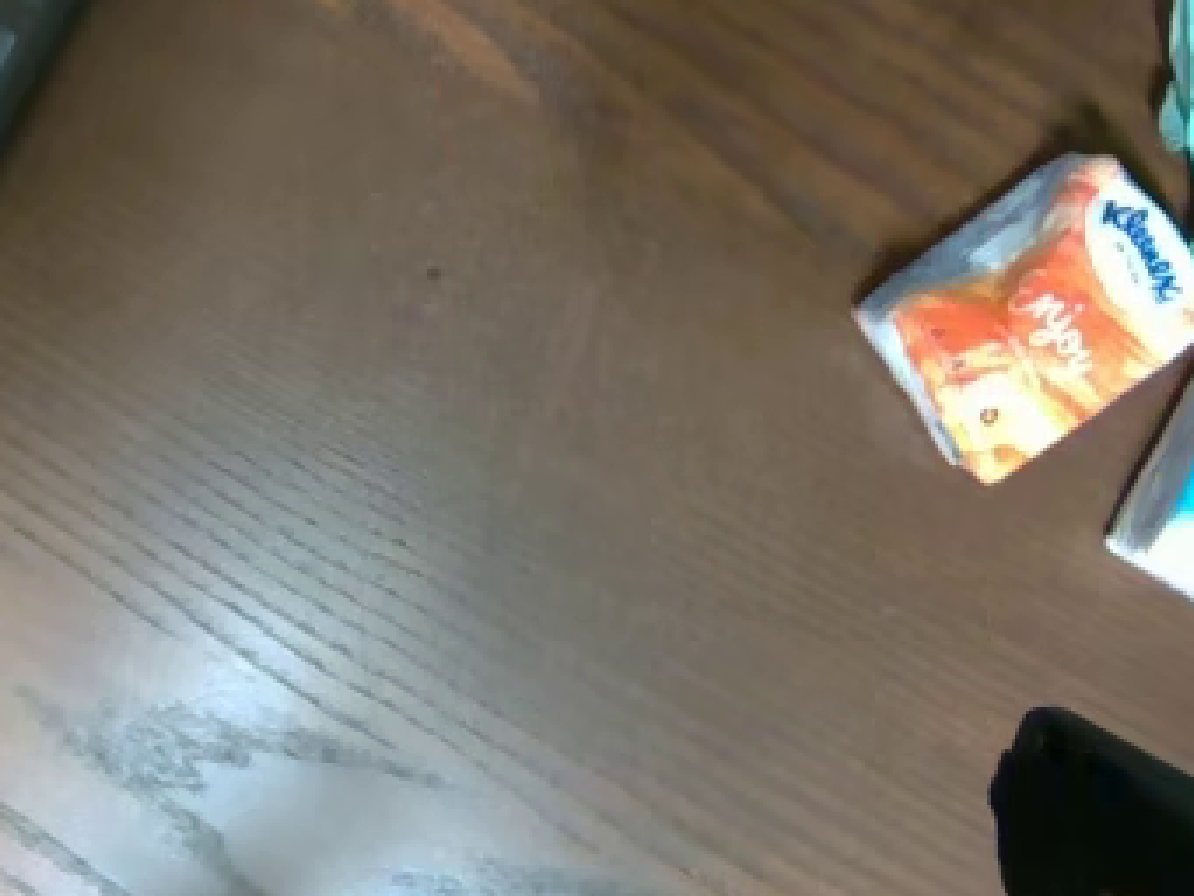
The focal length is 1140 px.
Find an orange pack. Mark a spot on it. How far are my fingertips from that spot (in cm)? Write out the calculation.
Where the fingertips would meet: at (423, 778), depth ≈ 9.5 cm
Orange pack: at (1052, 302), depth ≈ 27.4 cm
Ahead = object depth - fingertip depth = 27.4 - 9.5 = 17.9 cm
Right of the fingertips ≈ 15.0 cm
Down from the fingertips ≈ -5.2 cm
Distance = √(ahead² + right² + down²) = √(17.9² + 15.0² + (-5.2)²) = 23.9 cm
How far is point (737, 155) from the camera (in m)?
0.311
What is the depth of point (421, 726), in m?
0.322
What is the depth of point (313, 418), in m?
0.322
